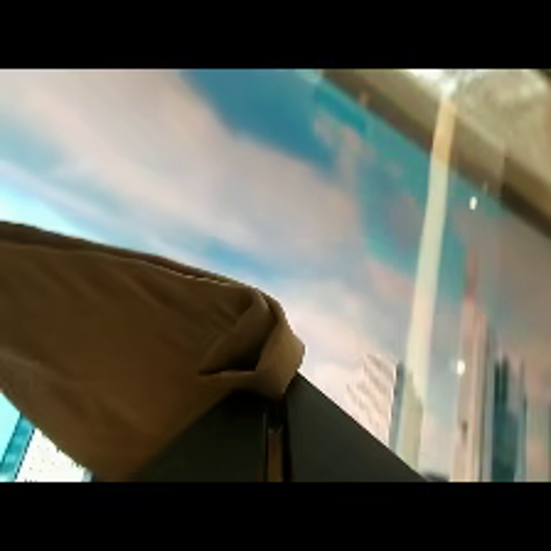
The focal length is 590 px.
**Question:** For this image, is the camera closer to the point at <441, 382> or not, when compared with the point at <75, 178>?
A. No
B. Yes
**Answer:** A.

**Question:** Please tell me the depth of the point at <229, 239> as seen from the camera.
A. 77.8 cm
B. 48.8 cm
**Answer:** B.

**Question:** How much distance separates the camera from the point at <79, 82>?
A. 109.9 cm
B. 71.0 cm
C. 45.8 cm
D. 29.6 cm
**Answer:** C.

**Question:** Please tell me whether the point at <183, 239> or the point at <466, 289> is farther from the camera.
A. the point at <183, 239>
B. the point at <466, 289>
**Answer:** B.

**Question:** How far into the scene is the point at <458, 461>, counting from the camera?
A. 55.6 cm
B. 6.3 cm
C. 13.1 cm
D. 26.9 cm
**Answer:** A.

